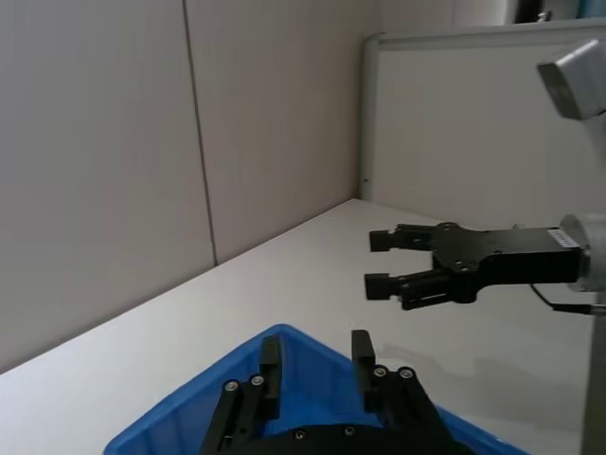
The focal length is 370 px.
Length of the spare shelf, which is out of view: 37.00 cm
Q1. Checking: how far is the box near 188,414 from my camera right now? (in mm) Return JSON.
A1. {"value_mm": 272}

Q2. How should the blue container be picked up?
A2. Move the grippers clear first, then lift it by its rim with both hands.

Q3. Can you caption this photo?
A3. Two black robot grippers hover around a blue bin on a white tabletop.

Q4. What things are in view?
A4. Two black grippers, blue bin, white table, pale panels, black cable

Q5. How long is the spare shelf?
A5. The spare shelf is 37.00 cm long.

